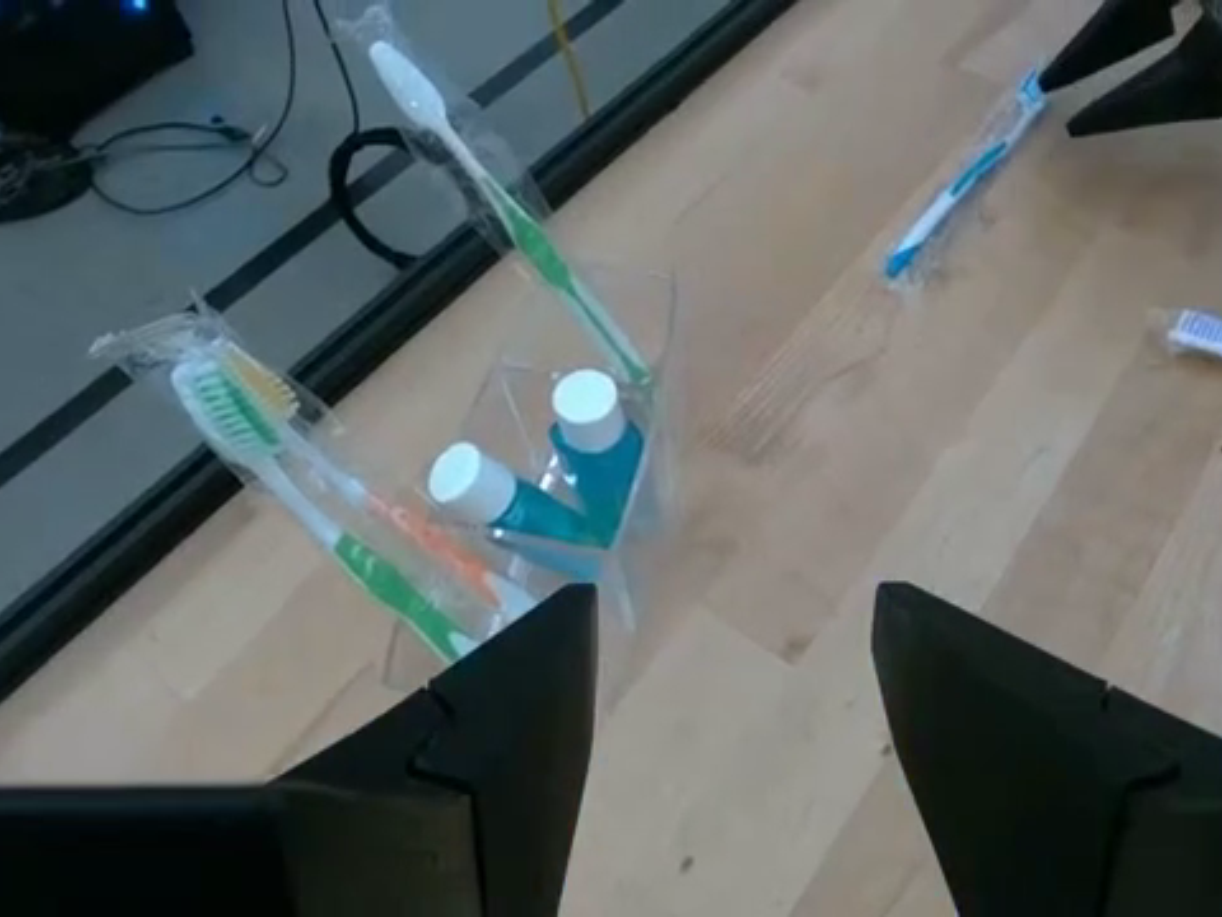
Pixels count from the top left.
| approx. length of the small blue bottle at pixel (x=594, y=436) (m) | 0.052 |
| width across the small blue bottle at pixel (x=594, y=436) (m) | 0.028 |
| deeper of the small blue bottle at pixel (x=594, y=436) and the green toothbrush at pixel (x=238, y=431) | small blue bottle |
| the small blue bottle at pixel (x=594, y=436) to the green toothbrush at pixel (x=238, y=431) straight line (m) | 0.118 |
